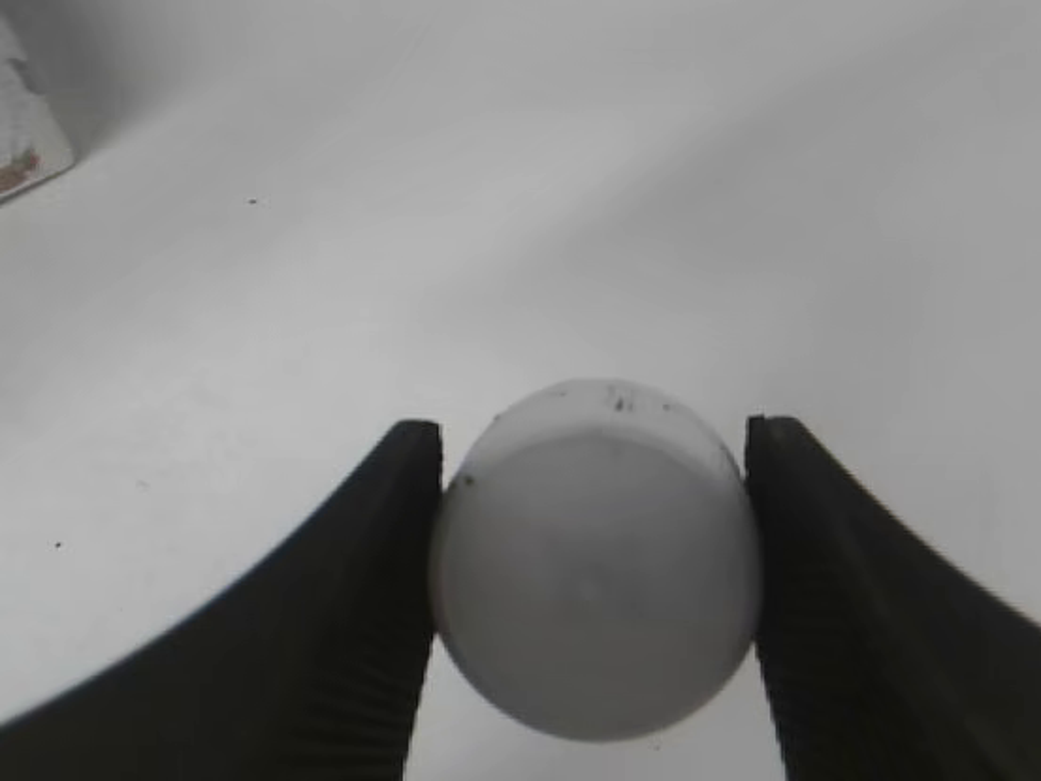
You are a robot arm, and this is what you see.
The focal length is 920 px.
Q: Check whether the cap at 597,580 measures more than 5.1 centimetres from side to side.
A: No.
Q: Where along the depth axis is the cap at 597,580, counting from the camera? Tell me briefly.
A: Estimated at 10.6 centimetres.
